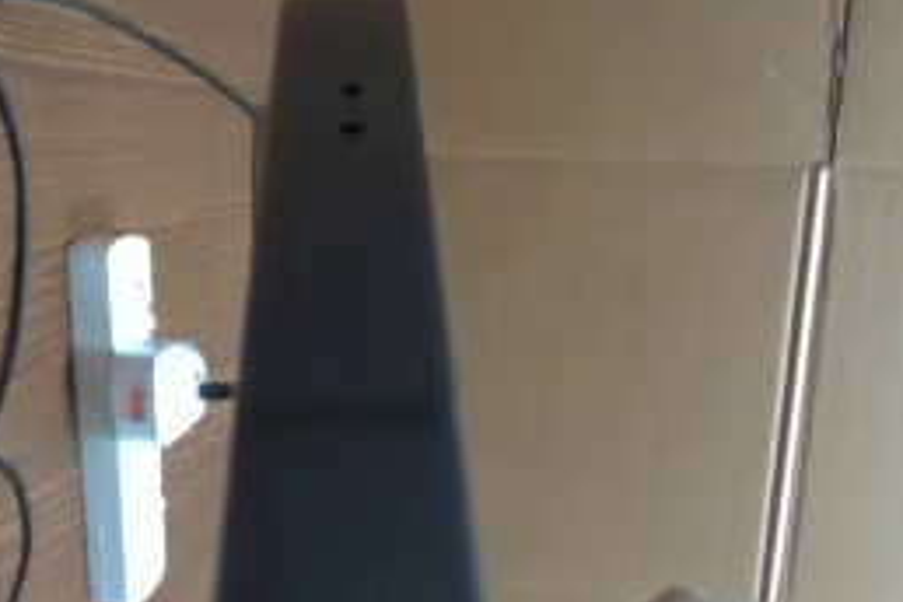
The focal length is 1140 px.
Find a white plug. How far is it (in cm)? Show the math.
Location: (138, 372)
Opposite edges: (132, 235), (151, 588)
Apparent size = √((151 - 132)² + (588 - 235)²) = 354 px
Physical size ≈ 20.2 cm
Distance from the camera = focal length × physical size / apparent size = 1140 × 20.2 / 354 = 65.1 cm
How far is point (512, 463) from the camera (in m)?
0.996
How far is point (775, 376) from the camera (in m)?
0.935
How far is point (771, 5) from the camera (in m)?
0.868
